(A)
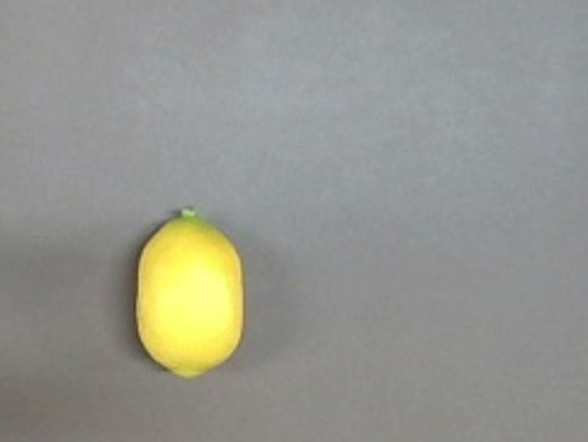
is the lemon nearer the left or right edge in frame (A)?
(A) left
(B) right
(A)
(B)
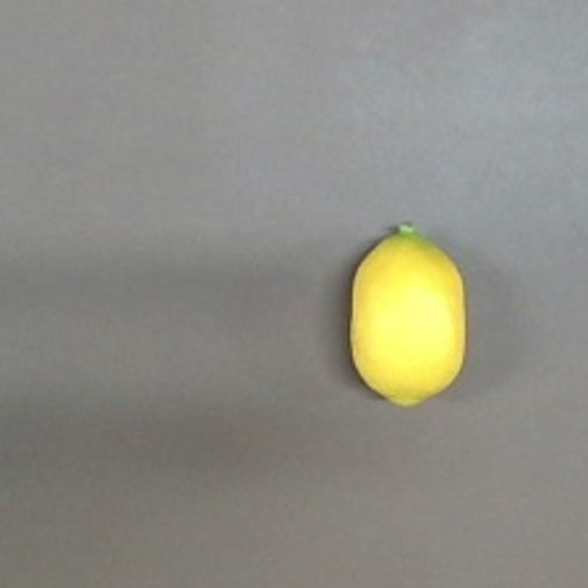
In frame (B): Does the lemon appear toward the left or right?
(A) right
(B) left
(A)
